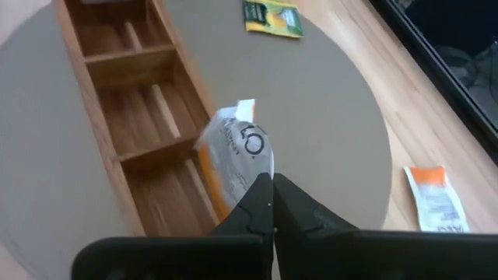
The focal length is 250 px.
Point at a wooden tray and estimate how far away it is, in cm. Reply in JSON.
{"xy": [149, 111], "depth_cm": 21.1}
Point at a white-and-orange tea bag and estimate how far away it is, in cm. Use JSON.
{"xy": [440, 209], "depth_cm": 26.6}
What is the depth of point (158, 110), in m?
0.214
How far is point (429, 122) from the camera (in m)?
0.325
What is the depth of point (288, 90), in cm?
27.8
